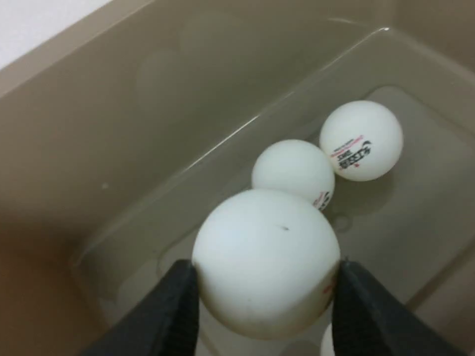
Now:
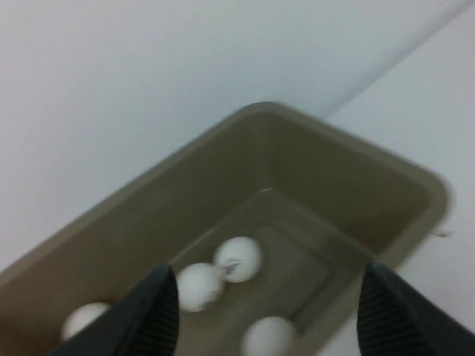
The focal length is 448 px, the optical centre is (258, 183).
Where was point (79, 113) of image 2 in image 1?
out of view
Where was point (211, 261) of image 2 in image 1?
[303, 140]
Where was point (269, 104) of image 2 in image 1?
out of view
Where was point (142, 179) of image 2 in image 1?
out of view
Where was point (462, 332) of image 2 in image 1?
on the gripper
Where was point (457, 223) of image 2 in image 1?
out of view
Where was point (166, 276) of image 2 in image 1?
on the gripper
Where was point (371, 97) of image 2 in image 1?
out of view
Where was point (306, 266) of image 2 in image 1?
[471, 165]
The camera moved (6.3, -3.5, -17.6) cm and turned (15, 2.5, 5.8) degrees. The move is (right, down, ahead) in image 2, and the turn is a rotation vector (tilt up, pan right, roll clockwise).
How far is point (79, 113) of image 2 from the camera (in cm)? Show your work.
Match in image 1: out of view, so can't triangulate
Estimated depth: about 33.6 cm
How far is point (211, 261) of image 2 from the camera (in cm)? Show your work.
Match in image 1: (303, 140)
Lens distortion: small
With the camera's turn undone = (303, 140) rotated by (-15, -2.5, -5.8) degrees = (285, 254)
Disparity in x = 285 - 211 = 74 px
Pixels from centre = 285 - 258 = 27 px
Depth = (focal length * move right - pixels from centre * move ahead) / disparity = (448 * 6.3 - 27 * (-17.6)) / 74 = (2822.4 - (-475.2)) / 74 = 3297.6 / 74 = 44.6 cm
